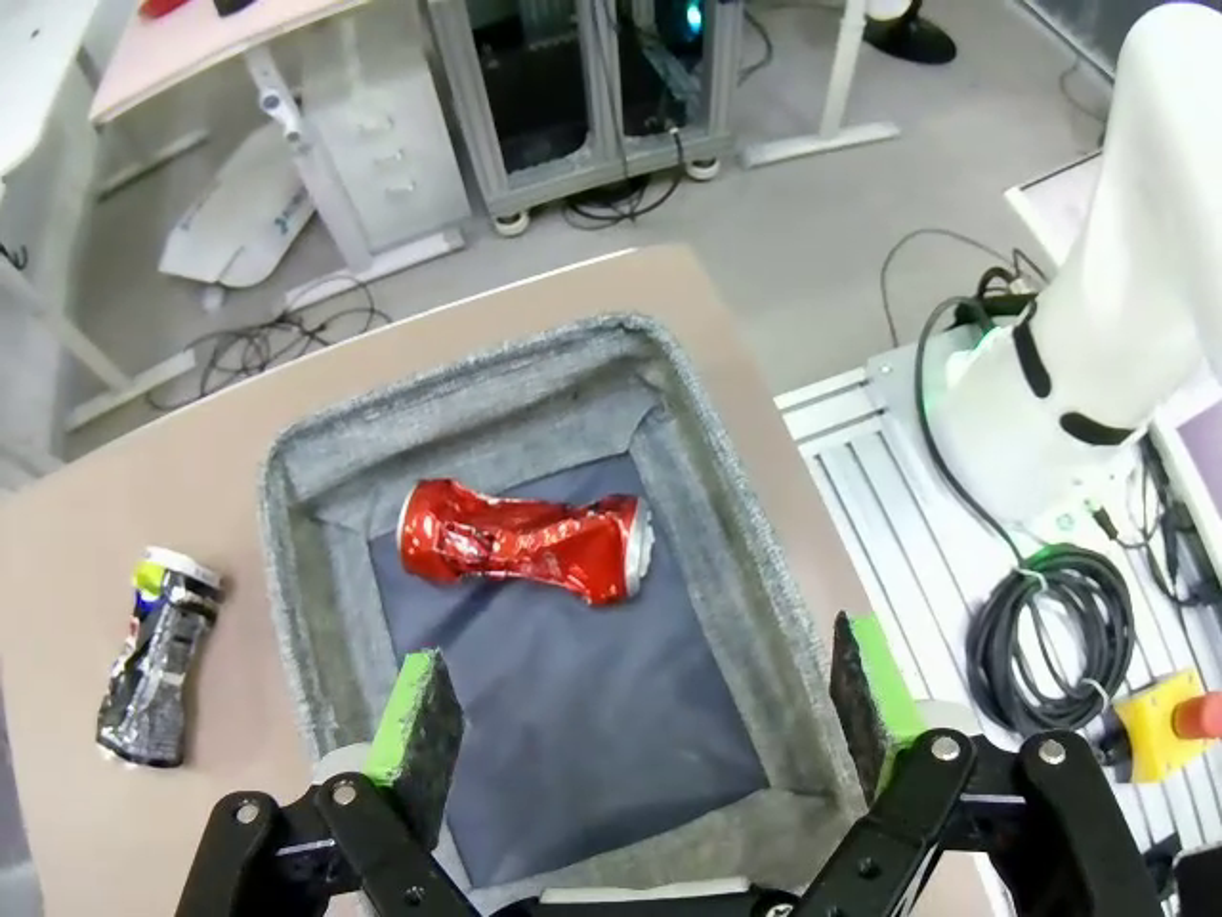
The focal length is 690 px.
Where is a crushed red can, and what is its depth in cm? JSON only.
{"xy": [518, 541], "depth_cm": 33.6}
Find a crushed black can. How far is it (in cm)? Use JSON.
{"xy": [163, 648], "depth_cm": 32.3}
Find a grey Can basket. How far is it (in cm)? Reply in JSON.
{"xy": [287, 556], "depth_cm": 31.2}
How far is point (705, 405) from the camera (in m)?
0.318
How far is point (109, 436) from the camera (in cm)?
137.4
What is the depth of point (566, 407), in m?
0.383
